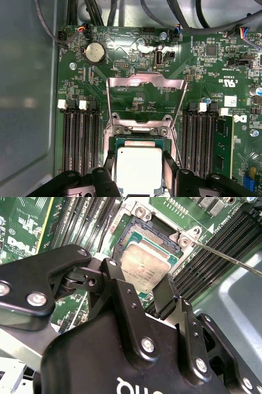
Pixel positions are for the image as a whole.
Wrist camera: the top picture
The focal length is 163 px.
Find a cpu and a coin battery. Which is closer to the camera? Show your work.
Cpu: at (139, 168), depth ~ 14.7 cm
Coin battery: at (95, 52), depth ~ 16.7 cm
Comparison: 14.7 < 16.7
Answer: cpu
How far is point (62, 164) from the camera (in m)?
0.170
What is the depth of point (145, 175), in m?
0.147
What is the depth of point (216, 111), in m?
0.155
